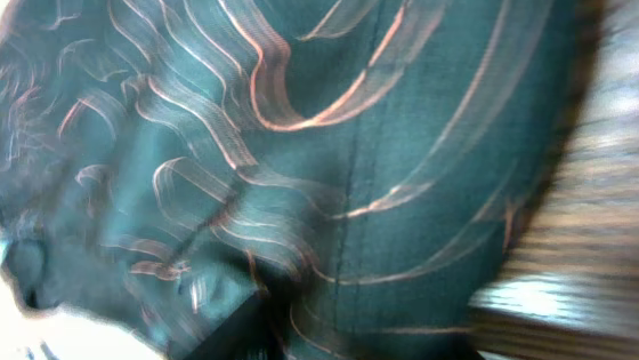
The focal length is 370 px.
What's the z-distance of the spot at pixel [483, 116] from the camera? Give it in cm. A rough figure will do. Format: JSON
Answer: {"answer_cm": 6}
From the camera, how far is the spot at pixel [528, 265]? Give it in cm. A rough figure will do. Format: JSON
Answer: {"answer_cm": 7}
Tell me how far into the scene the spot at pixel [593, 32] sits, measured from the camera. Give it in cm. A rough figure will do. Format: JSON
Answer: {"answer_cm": 5}
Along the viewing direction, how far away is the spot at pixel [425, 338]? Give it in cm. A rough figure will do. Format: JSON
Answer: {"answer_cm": 7}
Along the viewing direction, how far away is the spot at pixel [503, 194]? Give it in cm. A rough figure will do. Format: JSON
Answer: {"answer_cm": 7}
